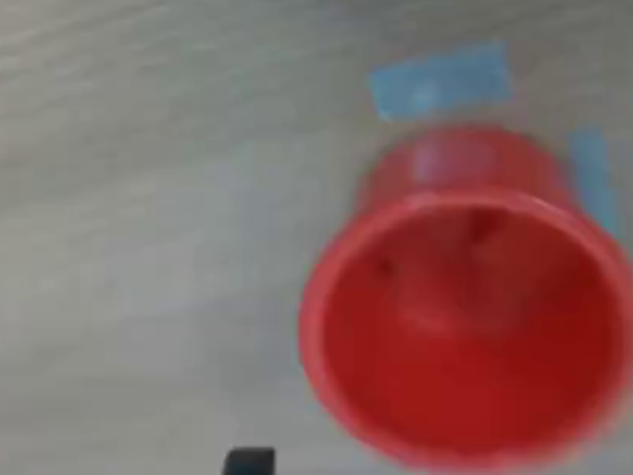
Find the true width of the red cup. Answer in centimeters. Roughly is fine. Digits only.
9
How far from the camera would you say the red cup is? Answer in centimeters. Roughly is fine. Digits only.
34
